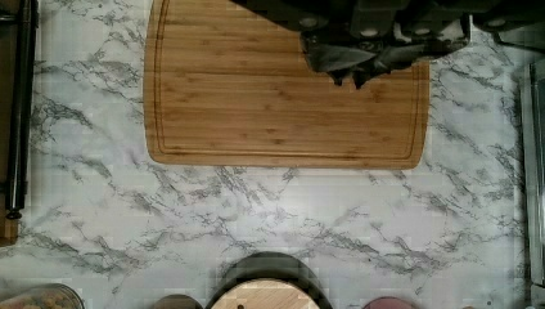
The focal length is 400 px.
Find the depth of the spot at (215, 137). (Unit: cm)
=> 57.9
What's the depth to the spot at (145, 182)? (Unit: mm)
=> 589
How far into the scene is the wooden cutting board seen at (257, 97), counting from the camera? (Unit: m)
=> 0.586
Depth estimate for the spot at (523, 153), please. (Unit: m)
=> 0.606
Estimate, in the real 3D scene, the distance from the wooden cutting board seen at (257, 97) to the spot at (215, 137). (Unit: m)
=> 0.086
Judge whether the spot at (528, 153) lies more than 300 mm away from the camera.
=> yes
